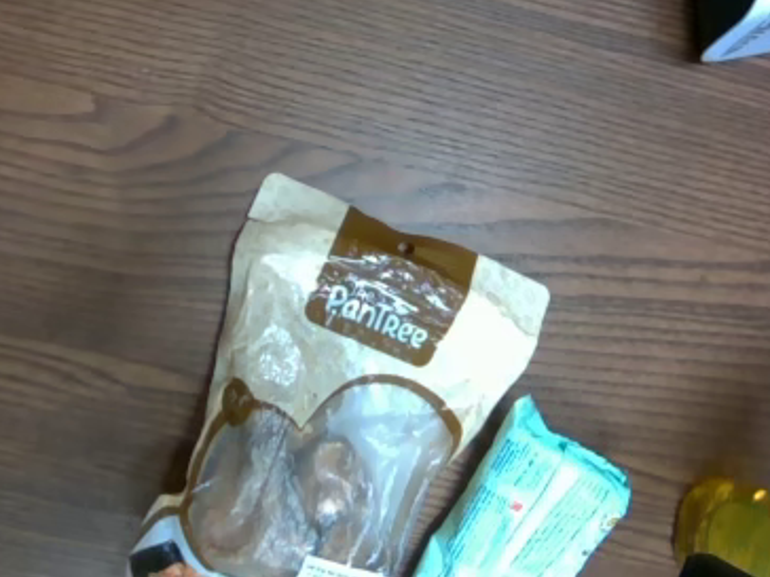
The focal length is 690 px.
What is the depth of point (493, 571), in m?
0.345
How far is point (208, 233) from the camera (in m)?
0.342
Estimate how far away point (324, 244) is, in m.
0.329
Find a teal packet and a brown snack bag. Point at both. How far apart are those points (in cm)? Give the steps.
Teal packet: pixel (540, 508), depth ≈ 33.8 cm
Brown snack bag: pixel (381, 324), depth ≈ 33.7 cm
Gap in the image plane ≈ 12.0 cm
Depth gap = 33.8 - 33.7 = 0.1 cm
Straight-line distance = sqrt(gap in the image plane^2 + depth gap^2) = sqrt(12.0^2 + 0.1^2) = 12.0 cm
